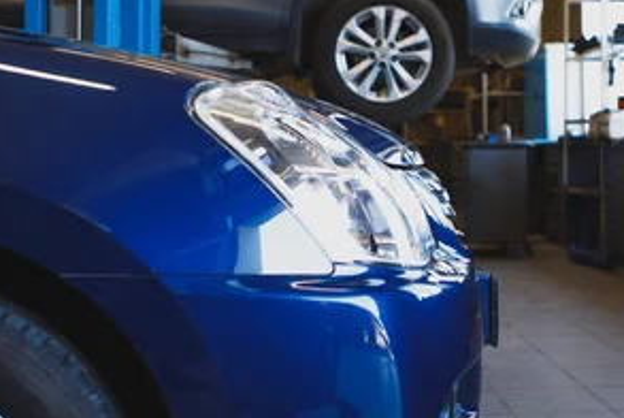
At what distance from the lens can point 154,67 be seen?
123 centimetres

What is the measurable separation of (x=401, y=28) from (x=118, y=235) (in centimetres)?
330

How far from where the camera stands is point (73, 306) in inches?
46.7

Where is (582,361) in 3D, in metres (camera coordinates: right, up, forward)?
(1.13, -0.63, 3.61)

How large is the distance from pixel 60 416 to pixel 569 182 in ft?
22.2

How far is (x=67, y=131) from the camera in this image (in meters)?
1.11

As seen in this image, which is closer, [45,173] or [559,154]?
[45,173]

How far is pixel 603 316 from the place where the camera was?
14.9 ft

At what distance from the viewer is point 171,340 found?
1095mm

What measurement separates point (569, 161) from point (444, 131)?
3.55 meters

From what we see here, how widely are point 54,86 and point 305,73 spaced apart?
3.43 meters

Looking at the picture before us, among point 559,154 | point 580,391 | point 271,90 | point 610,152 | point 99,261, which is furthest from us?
point 559,154

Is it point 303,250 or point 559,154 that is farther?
point 559,154

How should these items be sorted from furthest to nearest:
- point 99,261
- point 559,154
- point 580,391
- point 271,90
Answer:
point 559,154
point 580,391
point 271,90
point 99,261

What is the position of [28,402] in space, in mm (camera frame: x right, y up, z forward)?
(-342, -231, 1084)

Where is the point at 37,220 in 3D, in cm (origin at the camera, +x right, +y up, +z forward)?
(-34, -1, 109)

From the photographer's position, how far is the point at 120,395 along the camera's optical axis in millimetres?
1180

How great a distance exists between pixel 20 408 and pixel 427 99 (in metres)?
3.31

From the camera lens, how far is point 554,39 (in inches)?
454

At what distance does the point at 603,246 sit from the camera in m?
6.51

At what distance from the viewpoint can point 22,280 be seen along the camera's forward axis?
1198 millimetres

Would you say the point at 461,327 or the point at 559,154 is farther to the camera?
the point at 559,154

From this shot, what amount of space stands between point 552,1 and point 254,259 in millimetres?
11369
